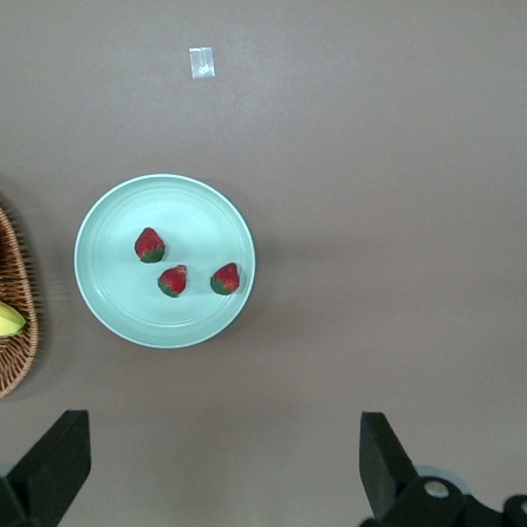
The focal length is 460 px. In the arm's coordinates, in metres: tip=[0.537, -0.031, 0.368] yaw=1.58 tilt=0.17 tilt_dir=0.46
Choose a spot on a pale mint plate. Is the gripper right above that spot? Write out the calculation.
Pale mint plate: pixel (206, 234)
Spot straight below the gripper: (222, 227)
Offset right in the image ≈ -0.018 m
Offset up in the image ≈ -0.008 m
Image right, in the arm's axes = (cos(yaw), sin(yaw)) = (cos(1.58), sin(1.58)) = (-0.009, 1.000)
Image up, in the arm's axes = (-sin(yaw), cos(yaw)) = (-1.000, -0.009)
Move = offset right × image right + offset up × image up = -0.018 × (-0.009, 1.000) + (-0.008) × (-1.000, -0.009) = (0.008, -0.018) m
New position = tip + move = (0.537, -0.031) + (0.008, -0.018) = (0.545, -0.049) m
Distance to move = √(0.008² + (-0.018)²) = 0.01970 m
Lined up (within 0.02 m)? 0.01970 < 0.02, so yes
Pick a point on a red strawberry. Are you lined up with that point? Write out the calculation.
Red strawberry: pixel (150, 246)
Spot straight below the gripper: (222, 227)
Offset right in the image ≈ -0.077 m
Offset up in the image ≈ -0.012 m
Image right, in the arm's axes = (cos(yaw), sin(yaw)) = (cos(1.58), sin(1.58)) = (-0.009, 1.000)
Image up, in the arm's axes = (-sin(yaw), cos(yaw)) = (-1.000, -0.009)
Move = offset right × image right + offset up × image up = -0.077 × (-0.009, 1.000) + (-0.012) × (-1.000, -0.009) = (0.013, -0.077) m
New position = tip + move = (0.537, -0.031) + (0.013, -0.077) = (0.550, -0.108) m
Distance to move = √(0.013² + (-0.077)²) = 0.078 m
Lined up (within 0.02 m)? 0.078 ≥ 0.02, so no
